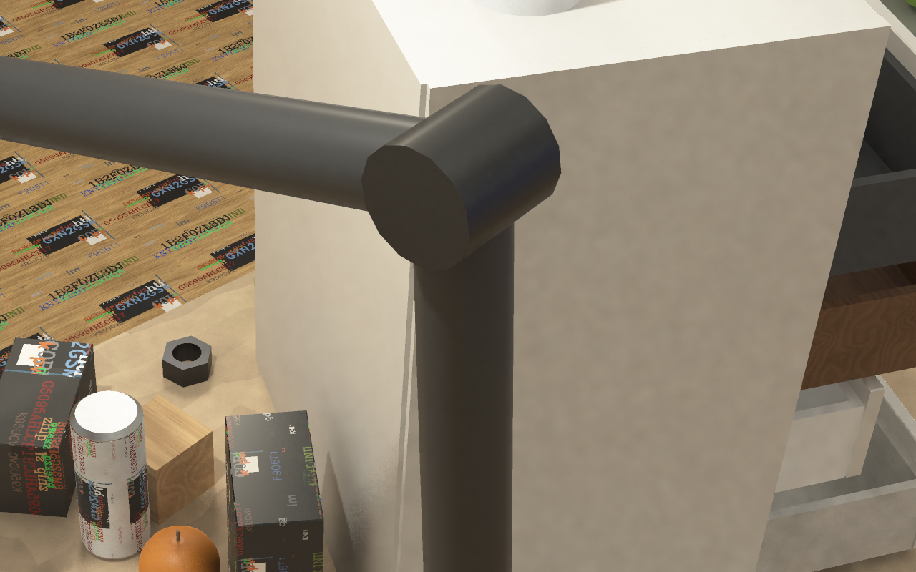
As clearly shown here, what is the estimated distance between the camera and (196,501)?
4.735ft

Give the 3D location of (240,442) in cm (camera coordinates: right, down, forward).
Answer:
(-15.3, 11.0, 127.6)

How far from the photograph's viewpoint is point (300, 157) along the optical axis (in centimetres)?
81.4

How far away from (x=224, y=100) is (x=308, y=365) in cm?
53.5

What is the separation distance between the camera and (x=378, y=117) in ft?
2.62

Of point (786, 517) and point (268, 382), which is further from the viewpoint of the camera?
point (268, 382)

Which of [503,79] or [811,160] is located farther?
[811,160]

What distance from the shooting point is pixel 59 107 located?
92.8 centimetres

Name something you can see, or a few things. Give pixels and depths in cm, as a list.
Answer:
- can [111,474]: 132.8 cm

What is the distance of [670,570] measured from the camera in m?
1.32

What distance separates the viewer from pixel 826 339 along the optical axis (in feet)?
4.08

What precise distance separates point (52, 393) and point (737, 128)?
62.3cm

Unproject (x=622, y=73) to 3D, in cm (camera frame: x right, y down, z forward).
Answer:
(9.1, -11.8, 101.0)

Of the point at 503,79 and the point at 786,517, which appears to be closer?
the point at 503,79

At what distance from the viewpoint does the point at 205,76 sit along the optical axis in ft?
11.85

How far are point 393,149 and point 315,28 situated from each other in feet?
1.46

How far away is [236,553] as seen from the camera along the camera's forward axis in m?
1.24

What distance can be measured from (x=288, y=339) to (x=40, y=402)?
198 mm
